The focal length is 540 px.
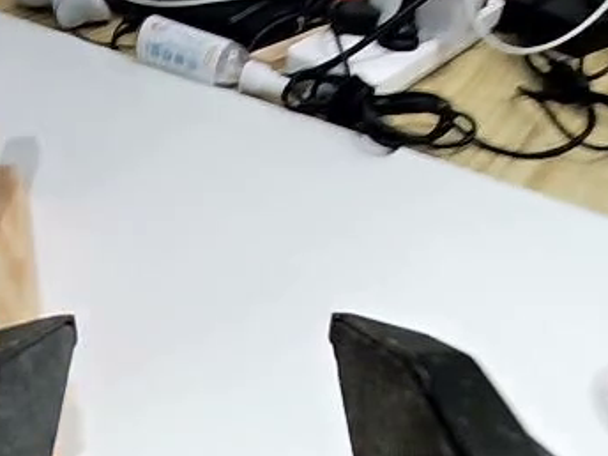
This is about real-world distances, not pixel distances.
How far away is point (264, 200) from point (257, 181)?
21 mm

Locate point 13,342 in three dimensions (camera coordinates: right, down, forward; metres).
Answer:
(-0.043, 0.017, 0.073)

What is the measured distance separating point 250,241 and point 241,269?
0.03 m

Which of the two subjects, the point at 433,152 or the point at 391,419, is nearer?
the point at 391,419

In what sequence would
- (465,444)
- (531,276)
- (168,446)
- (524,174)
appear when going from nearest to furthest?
1. (465,444)
2. (168,446)
3. (531,276)
4. (524,174)

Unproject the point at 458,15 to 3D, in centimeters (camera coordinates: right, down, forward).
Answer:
(11.9, -16.8, 48.8)

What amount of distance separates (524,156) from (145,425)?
338 mm

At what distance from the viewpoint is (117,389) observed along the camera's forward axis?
23.0 cm

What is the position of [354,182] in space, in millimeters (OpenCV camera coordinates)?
(32, -29, 377)

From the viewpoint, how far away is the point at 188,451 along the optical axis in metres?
0.21

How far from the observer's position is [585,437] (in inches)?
9.80

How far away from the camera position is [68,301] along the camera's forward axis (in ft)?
0.87

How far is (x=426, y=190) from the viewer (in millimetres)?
379

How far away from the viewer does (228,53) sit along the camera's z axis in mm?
453

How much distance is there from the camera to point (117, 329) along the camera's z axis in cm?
25.5

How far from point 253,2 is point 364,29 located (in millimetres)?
118

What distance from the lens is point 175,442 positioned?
216mm

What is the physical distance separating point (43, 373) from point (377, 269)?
25.0 cm

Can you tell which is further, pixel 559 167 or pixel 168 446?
pixel 559 167

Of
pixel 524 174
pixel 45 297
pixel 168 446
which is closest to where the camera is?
pixel 168 446

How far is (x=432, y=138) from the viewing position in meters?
0.42

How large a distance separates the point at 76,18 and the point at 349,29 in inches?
10.57

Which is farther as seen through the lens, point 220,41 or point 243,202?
point 220,41
